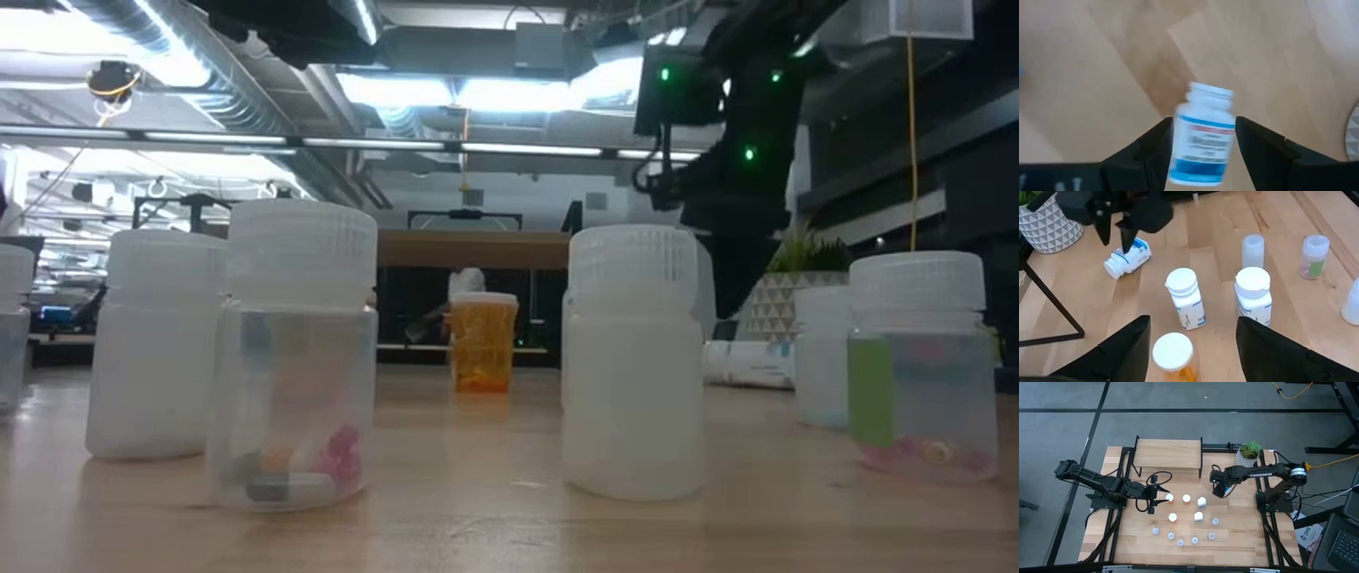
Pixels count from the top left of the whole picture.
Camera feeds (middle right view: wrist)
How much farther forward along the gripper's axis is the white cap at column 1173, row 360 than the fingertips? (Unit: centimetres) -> Roughly 13.7 cm ahead of the tips.
